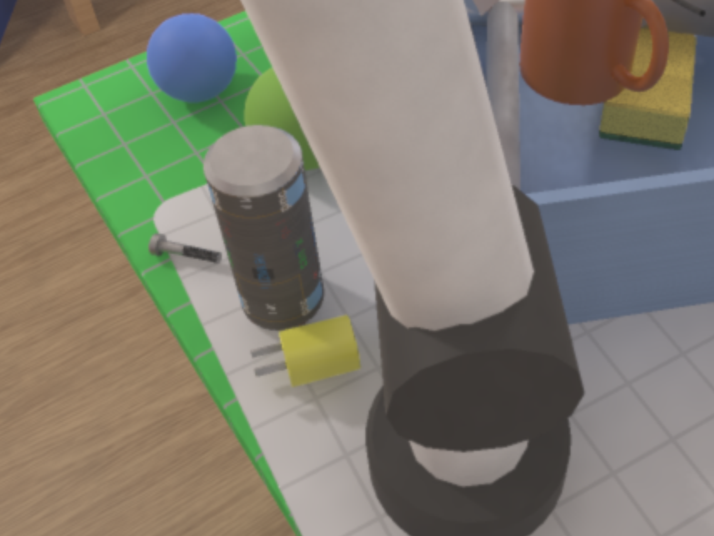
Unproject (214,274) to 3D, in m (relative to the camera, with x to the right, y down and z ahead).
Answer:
(-0.093, 0.004, 0.640)

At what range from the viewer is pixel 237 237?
0.536 meters

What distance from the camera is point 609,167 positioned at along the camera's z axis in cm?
66.7

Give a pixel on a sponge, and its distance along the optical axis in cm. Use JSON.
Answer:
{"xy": [658, 106], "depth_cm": 65.1}

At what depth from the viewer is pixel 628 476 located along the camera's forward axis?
53.2cm

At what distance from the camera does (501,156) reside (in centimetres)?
34.4

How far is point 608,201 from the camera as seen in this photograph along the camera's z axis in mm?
504

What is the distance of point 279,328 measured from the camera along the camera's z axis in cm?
60.1

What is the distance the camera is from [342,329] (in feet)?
1.867

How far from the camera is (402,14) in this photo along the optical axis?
26.4 centimetres

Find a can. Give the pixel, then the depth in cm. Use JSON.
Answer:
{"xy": [266, 224], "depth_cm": 52.3}

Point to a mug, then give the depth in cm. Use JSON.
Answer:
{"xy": [589, 10], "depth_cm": 56.2}
